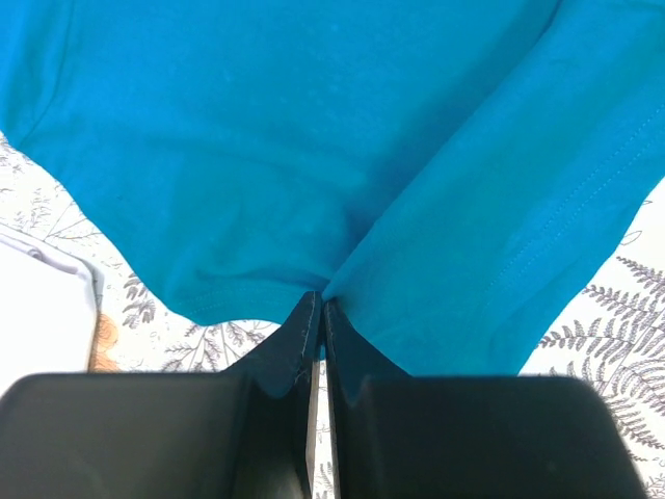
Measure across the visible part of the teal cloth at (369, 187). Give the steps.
True size ~ 30.6 cm
Edges: (64, 187), (653, 187)
Size in the image = 653 - 64 = 589 px
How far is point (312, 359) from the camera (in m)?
0.086
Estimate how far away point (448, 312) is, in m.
0.194
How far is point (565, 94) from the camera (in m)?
0.156
